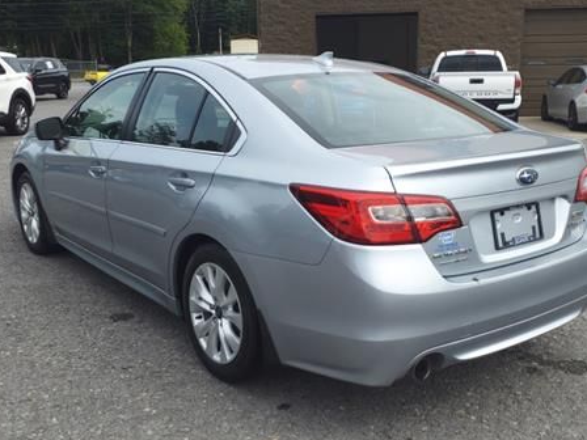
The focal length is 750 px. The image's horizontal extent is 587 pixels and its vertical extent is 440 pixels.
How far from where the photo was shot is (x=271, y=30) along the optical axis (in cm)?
2029

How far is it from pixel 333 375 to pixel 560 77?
16056mm

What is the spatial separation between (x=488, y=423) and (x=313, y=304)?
0.95 metres

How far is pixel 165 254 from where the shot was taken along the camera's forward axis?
3832 mm

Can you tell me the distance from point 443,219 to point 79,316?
2.65m

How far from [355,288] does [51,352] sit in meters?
2.05

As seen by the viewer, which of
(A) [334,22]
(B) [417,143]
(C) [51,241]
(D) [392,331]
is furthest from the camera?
(A) [334,22]

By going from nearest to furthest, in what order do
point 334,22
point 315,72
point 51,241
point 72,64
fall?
point 315,72 → point 51,241 → point 334,22 → point 72,64

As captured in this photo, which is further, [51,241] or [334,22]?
[334,22]

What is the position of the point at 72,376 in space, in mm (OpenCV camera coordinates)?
(-1114, 790, 3769)

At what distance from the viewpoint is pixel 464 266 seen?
293 cm

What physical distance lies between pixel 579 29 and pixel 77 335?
17.6 metres

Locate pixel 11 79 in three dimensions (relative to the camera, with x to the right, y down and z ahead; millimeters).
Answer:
(-5529, -2755, 14818)

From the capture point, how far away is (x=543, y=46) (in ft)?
62.9

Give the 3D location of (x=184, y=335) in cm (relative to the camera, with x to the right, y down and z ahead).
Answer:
(-62, 66, 426)

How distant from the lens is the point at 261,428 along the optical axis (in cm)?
320

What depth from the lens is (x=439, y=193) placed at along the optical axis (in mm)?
2867

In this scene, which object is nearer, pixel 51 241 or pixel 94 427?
pixel 94 427

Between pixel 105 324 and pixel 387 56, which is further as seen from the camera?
pixel 387 56

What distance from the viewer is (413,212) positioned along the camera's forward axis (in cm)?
282

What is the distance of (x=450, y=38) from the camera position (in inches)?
768

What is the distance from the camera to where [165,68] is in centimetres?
427

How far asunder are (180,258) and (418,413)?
4.53ft
